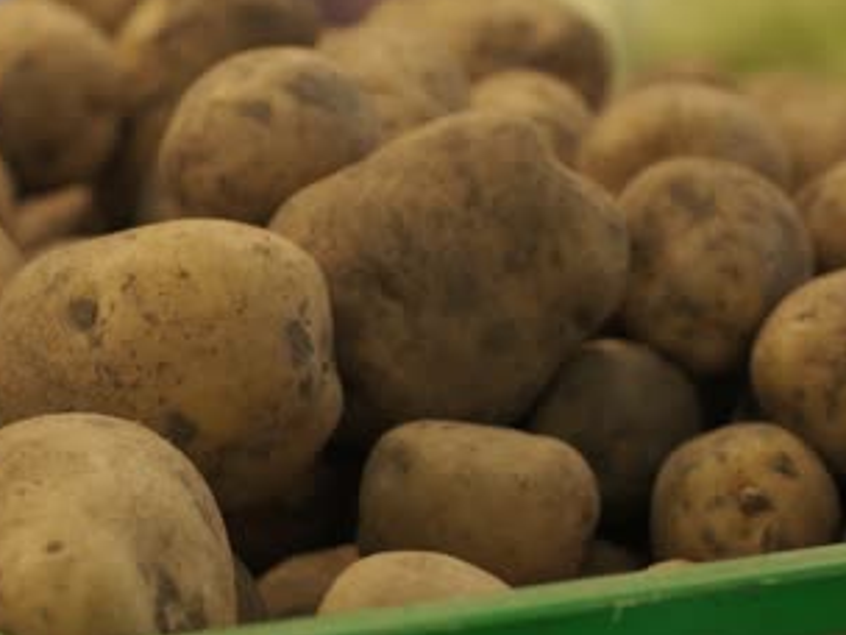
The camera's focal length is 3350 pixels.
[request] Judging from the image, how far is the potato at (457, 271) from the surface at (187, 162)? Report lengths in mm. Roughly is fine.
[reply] roughly 84 mm
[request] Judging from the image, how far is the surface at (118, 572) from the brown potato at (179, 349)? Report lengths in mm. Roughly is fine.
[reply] roughly 100 mm
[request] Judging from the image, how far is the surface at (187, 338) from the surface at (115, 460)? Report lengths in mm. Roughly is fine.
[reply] roughly 65 mm
